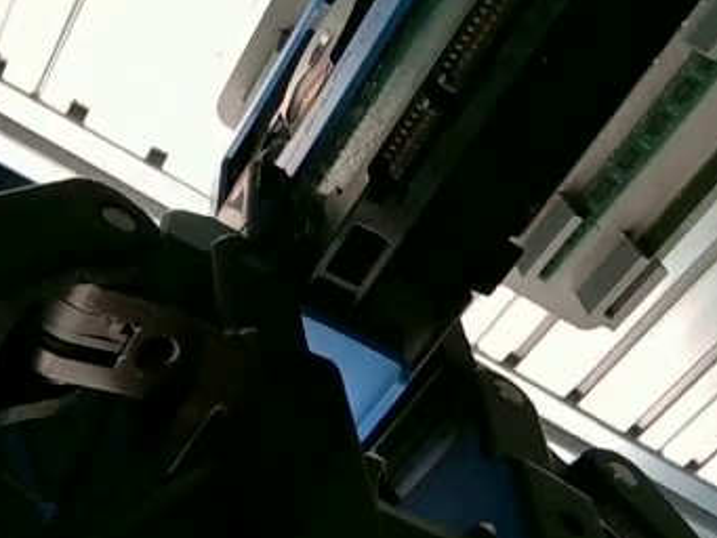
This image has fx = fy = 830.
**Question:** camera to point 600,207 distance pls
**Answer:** 35.7 centimetres

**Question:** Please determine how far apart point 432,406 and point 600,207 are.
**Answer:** 24.5 centimetres

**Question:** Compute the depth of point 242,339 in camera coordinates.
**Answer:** 9.9 centimetres

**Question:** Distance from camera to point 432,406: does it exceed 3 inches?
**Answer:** yes

